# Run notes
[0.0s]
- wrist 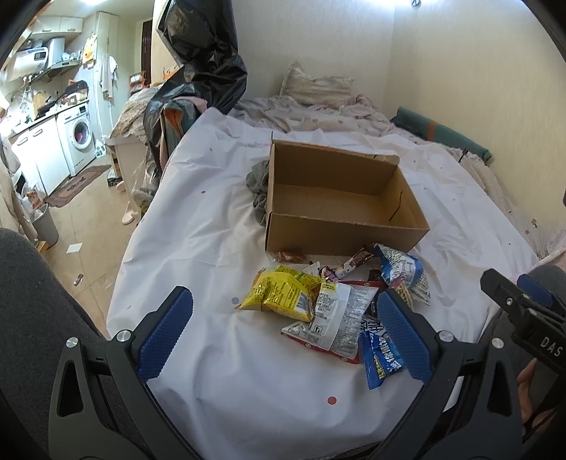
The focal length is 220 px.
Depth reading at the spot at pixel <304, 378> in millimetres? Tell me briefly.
Looks like 203 mm.
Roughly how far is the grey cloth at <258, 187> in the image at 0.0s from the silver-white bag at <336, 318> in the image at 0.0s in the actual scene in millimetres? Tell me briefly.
Roughly 347 mm.
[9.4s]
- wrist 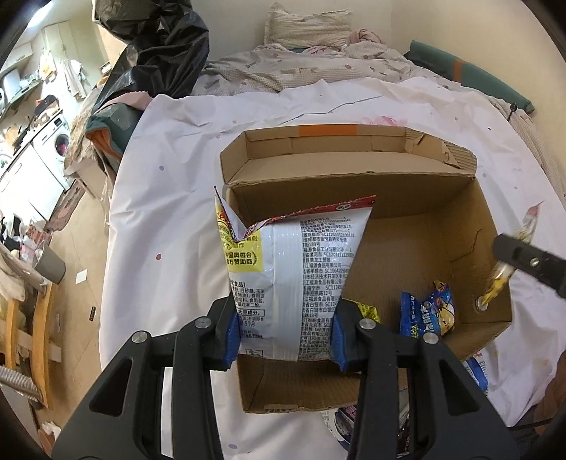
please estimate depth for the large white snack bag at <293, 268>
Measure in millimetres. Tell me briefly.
Around 87 mm.
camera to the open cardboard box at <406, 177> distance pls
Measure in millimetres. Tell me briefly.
Looks like 184 mm.
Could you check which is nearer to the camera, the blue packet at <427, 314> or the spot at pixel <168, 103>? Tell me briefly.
The blue packet at <427, 314>, it seems.
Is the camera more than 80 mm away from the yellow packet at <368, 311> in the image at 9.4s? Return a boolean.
true
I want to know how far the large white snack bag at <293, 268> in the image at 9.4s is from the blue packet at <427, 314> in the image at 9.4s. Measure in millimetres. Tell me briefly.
roughly 191 mm
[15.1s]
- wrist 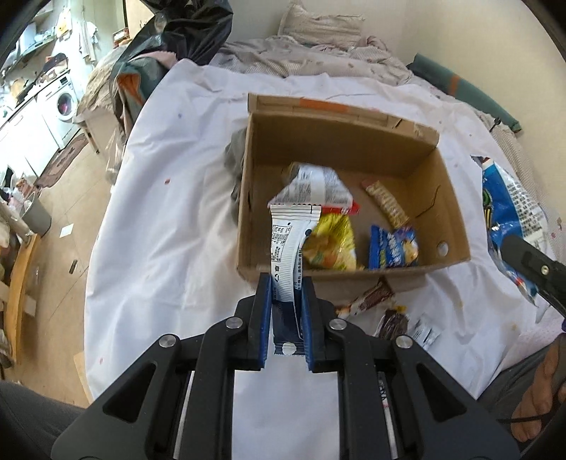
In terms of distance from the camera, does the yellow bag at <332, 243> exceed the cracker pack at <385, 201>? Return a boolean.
false
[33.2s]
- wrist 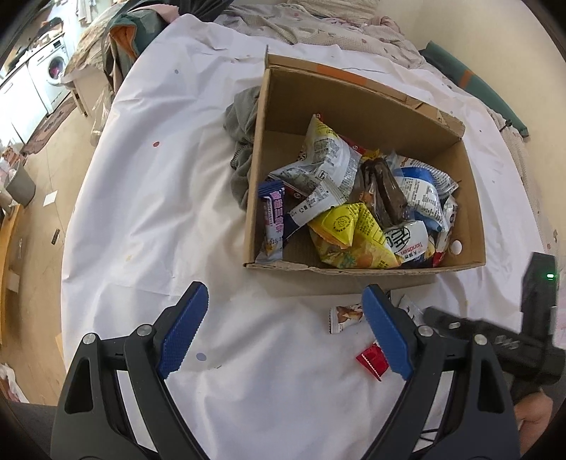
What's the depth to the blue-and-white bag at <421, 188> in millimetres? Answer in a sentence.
The camera is 219 mm from the blue-and-white bag at <421, 188>.
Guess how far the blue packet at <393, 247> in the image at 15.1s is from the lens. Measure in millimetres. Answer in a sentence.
It's 253 mm away.
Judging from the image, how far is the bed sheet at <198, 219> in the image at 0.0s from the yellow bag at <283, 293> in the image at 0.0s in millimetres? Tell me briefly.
Looks like 254 mm.
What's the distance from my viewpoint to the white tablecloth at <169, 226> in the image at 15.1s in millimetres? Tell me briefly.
293 mm, roughly.
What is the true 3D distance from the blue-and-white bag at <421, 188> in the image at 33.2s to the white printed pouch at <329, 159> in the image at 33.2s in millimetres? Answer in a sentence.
It comes to 122 mm.
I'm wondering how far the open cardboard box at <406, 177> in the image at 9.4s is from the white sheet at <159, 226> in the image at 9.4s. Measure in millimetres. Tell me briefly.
Roughly 345 mm.
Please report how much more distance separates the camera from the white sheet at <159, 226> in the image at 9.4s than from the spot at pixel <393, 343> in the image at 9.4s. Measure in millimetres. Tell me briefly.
246 mm farther.
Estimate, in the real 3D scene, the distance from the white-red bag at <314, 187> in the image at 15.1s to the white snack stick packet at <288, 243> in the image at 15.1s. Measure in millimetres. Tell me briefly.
About 135 mm apart.
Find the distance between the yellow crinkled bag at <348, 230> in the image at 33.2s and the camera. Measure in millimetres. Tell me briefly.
181 mm.
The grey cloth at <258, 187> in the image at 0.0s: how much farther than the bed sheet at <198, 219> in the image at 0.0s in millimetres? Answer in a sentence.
I'd say 74 mm.
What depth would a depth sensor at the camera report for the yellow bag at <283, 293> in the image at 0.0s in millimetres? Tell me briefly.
About 246 mm.
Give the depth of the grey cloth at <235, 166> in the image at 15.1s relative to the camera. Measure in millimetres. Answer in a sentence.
It's roughly 346 mm from the lens.
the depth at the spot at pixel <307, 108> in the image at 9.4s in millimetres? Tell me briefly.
Depth: 548 mm.
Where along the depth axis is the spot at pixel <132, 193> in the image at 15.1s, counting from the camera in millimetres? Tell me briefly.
Around 291 mm.
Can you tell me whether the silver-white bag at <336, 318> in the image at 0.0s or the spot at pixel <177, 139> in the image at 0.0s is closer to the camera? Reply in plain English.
The silver-white bag at <336, 318> in the image at 0.0s, it seems.
